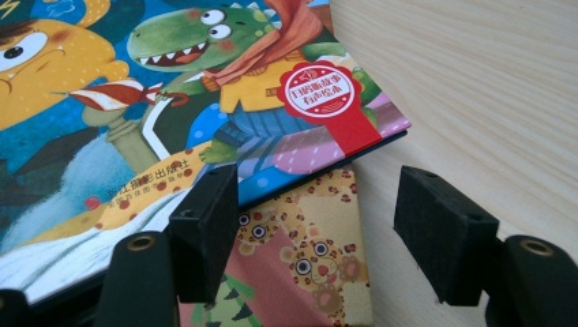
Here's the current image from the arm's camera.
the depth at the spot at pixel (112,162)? ~115 mm
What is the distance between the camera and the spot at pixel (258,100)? ~130 mm
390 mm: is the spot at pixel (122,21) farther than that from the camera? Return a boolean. false
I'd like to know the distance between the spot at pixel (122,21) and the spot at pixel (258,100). ~92 mm
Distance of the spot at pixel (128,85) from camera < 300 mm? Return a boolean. true
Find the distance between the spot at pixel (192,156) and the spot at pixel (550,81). ~212 mm
